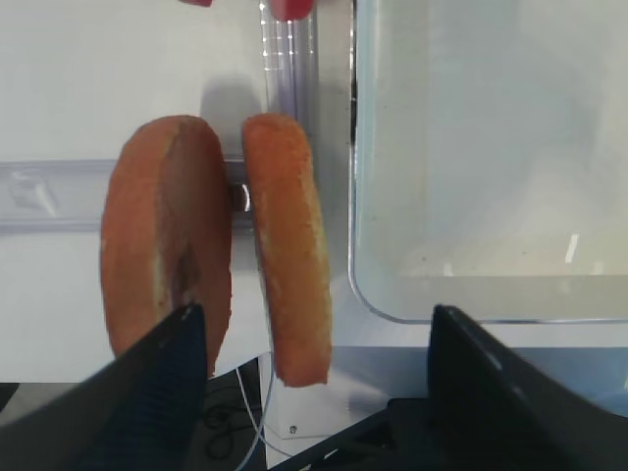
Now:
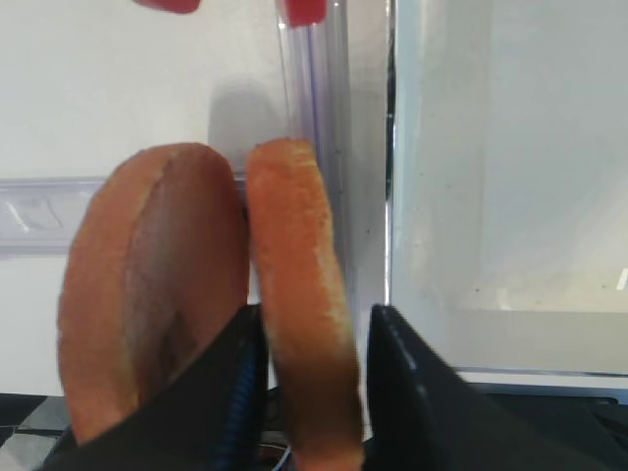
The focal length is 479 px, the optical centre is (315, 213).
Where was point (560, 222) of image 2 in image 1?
[486, 196]
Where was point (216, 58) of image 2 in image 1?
[210, 57]
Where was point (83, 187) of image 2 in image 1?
[81, 169]
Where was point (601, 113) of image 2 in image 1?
[512, 106]
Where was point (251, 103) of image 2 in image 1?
[238, 95]
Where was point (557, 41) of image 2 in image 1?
[477, 50]
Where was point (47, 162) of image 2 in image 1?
[52, 146]
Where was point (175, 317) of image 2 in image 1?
[186, 245]
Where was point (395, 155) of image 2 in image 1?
[356, 140]
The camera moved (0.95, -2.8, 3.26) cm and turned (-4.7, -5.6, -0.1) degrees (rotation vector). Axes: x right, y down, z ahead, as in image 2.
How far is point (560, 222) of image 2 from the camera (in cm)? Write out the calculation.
In image 1: (486, 196)
Lens distortion: small
Corrected for the turn = (486, 196) rotated by (4.7, 5.6, 0.1) degrees = (542, 155)
Disparity in y = 155 - 222 = -67 px
Pixels from centre = 155 - 213 = -58 px
Depth = (focal length · move down - pixels from centre · move ahead) / disparity = (479 · (-2.8) - (-58) · 3.26) / (-67) = (-1341.2 - (-189.08)) / (-67) = -1152.12 / (-67) = 17.2 cm
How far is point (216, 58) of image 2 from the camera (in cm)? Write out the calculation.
In image 1: (210, 57)
Lens distortion: small
Corrected for the turn = (210, 57) rotated by (4.7, 5.6, 0.1) degrees = (256, 15)
Disparity in y = 15 - 58 = -43 px
Pixels from centre = 15 - 213 = -198 px
Depth = (focal length · move down - pixels from centre · move ahead) / disparity = (479 · (-2.8) - (-198) · 3.26) / (-43) = (-1341.2 - (-645.48)) / (-43) = -695.72 / (-43) = 16.2 cm
